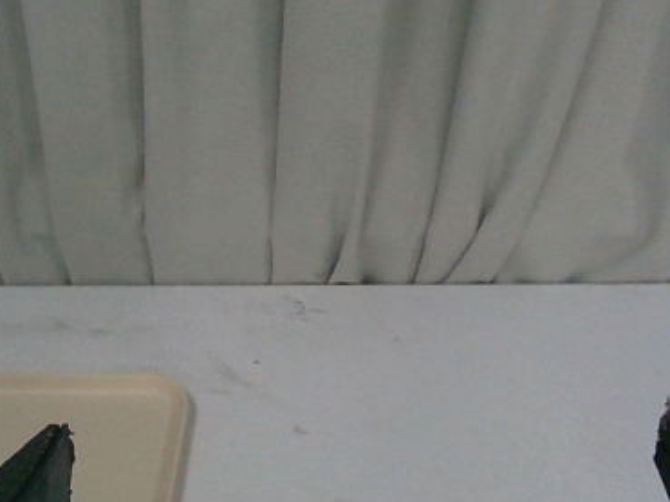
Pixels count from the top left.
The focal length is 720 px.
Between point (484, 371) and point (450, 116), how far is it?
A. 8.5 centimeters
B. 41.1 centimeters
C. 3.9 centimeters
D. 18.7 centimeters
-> D. 18.7 centimeters
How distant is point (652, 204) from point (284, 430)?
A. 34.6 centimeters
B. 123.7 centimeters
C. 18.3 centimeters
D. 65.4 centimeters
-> A. 34.6 centimeters
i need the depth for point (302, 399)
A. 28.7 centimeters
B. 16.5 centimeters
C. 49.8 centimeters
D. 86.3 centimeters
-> C. 49.8 centimeters
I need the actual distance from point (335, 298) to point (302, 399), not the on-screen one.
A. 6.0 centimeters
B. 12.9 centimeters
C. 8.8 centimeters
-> B. 12.9 centimeters
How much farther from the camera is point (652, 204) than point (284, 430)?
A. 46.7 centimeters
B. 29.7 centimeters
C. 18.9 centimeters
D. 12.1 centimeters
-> D. 12.1 centimeters
